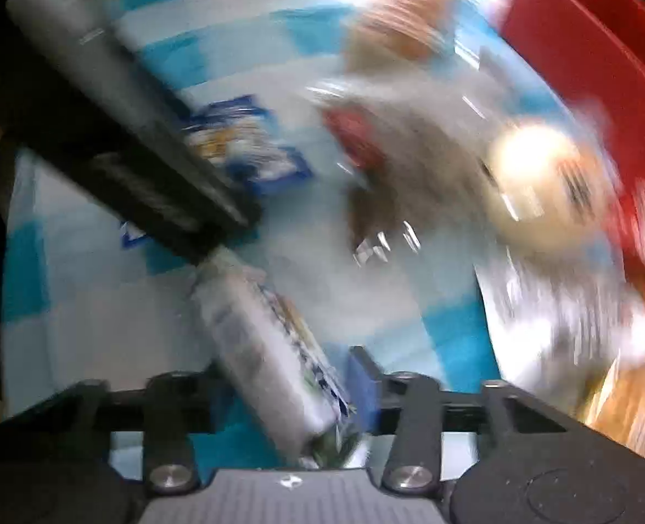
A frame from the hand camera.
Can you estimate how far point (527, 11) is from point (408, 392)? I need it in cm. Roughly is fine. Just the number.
29
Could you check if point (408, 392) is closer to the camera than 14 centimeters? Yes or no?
Yes.
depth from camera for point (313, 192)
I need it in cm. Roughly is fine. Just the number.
19
